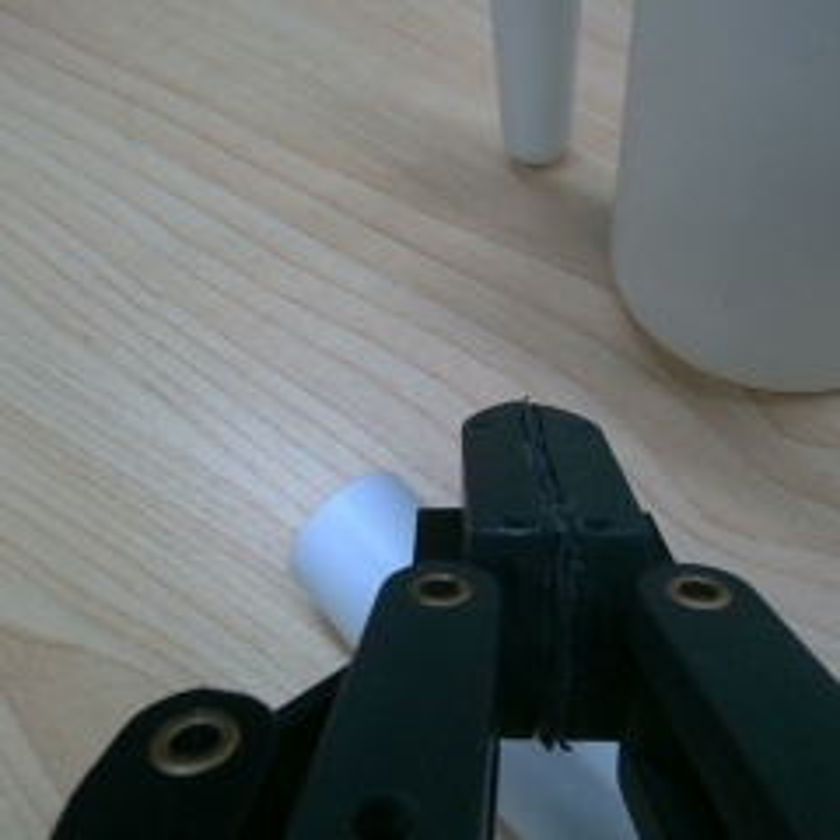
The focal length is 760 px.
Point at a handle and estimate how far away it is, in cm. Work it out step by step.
Position in the image: (530, 113)
Edges: (498, 82), (572, 82)
Size in pixels = 572 - 498 = 74 px
Actual size ≈ 1.7 cm
Distance = focal length * actual size / size in pixels = 760 * 1.7 / 74 = 17.5 cm
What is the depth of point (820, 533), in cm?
13.9
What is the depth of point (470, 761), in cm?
5.1
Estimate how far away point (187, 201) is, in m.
0.198
